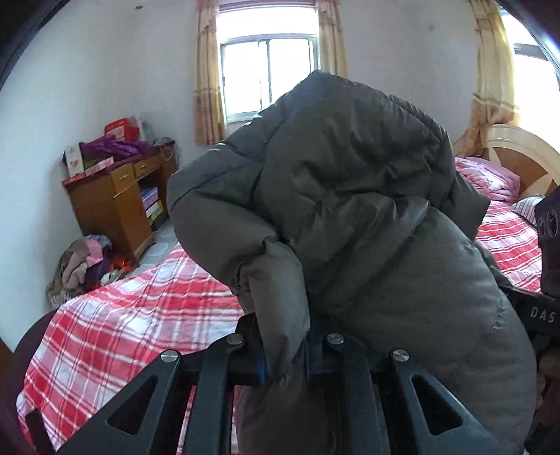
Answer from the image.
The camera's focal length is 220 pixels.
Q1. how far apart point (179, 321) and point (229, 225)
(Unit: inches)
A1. approximately 12.4 inches

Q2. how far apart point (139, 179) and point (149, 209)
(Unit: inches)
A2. approximately 13.5 inches

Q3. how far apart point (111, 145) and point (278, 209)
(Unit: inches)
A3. approximately 71.8 inches

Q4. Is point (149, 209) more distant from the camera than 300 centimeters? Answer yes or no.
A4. no

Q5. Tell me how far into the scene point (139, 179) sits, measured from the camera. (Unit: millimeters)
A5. approximately 1456 millimeters

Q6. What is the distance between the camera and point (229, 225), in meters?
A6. approximately 0.102 meters

